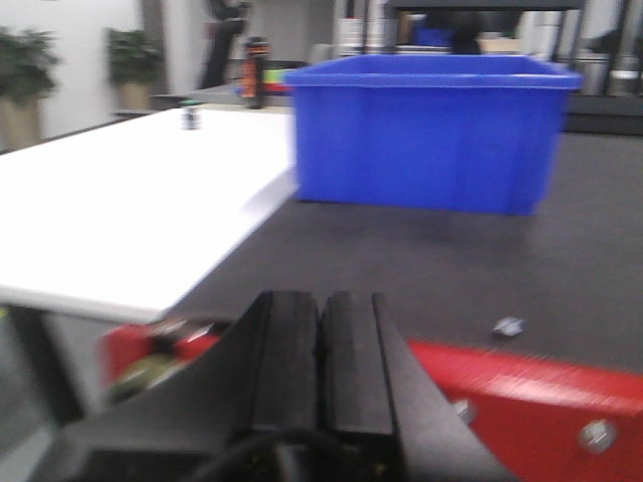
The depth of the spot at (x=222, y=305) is 42.9 cm.
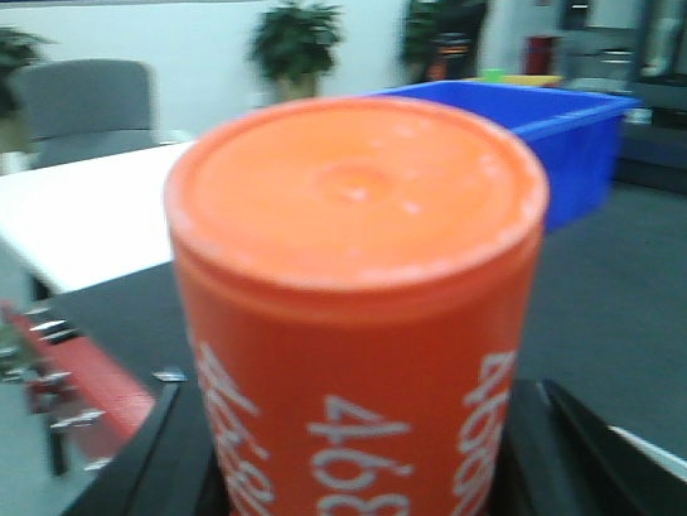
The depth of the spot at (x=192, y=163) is 8.6 cm.
